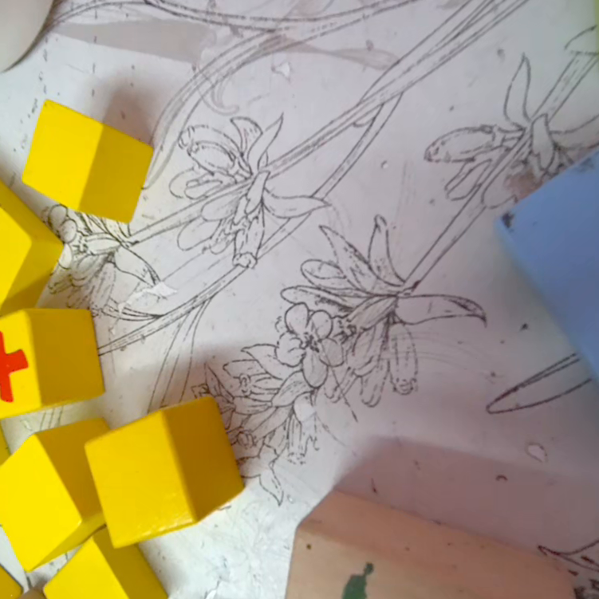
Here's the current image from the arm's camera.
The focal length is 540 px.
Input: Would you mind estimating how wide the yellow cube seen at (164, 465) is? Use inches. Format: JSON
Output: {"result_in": 1.6}
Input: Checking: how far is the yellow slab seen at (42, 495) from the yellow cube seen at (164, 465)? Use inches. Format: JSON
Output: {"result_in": 1.8}
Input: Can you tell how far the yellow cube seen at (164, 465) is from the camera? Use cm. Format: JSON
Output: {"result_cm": 14.2}
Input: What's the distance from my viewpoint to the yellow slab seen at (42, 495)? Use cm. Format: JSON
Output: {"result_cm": 16.1}
